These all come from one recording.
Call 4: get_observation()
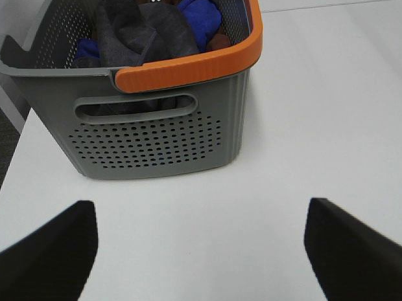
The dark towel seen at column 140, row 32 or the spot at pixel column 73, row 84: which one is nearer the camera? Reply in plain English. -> Closer: the spot at pixel column 73, row 84
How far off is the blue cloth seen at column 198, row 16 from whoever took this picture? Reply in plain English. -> That's 0.518 m.
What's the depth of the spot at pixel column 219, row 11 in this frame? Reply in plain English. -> 0.544 m, roughly.
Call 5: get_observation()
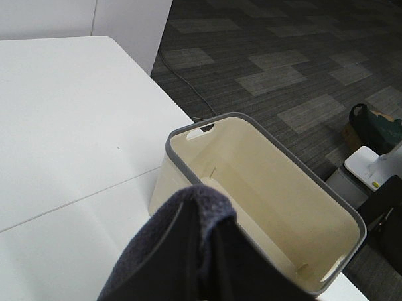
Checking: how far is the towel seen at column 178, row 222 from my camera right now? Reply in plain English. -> Around 0.099 m.
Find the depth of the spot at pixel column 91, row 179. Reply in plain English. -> It's roughly 0.733 m from the lens.
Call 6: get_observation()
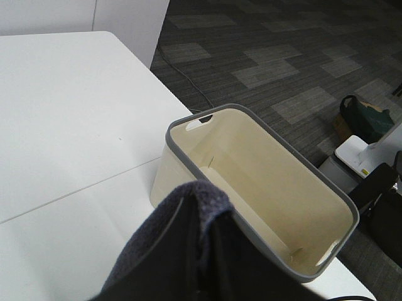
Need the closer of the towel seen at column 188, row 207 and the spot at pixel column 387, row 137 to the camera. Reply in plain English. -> I'd say the towel seen at column 188, row 207.
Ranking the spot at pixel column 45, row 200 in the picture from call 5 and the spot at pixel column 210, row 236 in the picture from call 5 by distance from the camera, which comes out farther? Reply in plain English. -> That's the spot at pixel column 45, row 200 in the picture from call 5.
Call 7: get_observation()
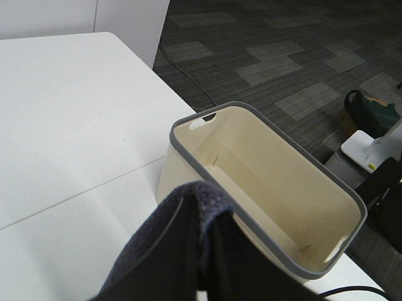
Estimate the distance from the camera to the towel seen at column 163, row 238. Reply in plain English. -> The camera is 0.086 m from the towel seen at column 163, row 238.
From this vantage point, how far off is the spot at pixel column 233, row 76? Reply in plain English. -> Estimated at 2.822 m.
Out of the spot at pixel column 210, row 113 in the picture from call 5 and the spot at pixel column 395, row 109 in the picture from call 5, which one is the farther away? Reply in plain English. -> The spot at pixel column 395, row 109 in the picture from call 5, I'd say.
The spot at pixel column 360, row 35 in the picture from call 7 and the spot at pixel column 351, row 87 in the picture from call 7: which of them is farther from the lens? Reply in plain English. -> That's the spot at pixel column 360, row 35 in the picture from call 7.
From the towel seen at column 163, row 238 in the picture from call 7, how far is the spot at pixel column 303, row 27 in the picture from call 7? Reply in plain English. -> Around 4.807 m, point to point.
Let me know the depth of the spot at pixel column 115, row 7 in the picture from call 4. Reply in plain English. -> It's about 0.464 m away.
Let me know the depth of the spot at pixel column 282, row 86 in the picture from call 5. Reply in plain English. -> Depth: 3.122 m.
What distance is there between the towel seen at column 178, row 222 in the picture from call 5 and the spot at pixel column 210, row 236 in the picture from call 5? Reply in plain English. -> That's roughly 0.011 m.
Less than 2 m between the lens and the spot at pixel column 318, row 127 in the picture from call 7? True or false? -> false
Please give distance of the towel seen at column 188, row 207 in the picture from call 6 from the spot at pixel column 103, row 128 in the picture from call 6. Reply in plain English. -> Best guess: 0.756 m.
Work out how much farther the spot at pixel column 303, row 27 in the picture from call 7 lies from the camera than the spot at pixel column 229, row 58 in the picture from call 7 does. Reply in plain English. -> By about 1.337 m.
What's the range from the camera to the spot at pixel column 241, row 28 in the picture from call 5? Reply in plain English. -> The depth is 3.860 m.
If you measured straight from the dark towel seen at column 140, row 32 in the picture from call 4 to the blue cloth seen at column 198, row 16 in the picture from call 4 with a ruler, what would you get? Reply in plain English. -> Around 0.103 m, point to point.
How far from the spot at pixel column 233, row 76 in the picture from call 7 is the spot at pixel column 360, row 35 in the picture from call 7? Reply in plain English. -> Just about 3.254 m.
